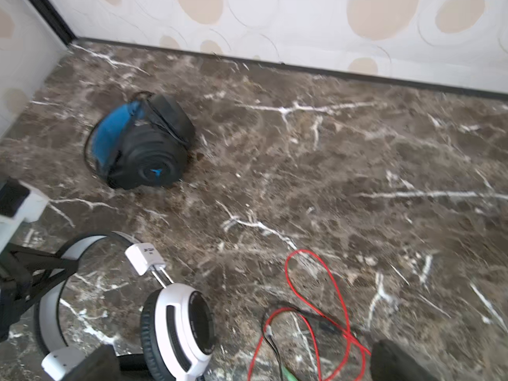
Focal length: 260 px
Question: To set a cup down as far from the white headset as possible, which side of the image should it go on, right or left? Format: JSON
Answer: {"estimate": "right"}

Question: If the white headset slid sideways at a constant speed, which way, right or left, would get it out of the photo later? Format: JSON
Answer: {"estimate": "right"}

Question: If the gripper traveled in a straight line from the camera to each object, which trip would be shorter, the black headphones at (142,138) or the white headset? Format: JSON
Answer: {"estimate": "the white headset"}

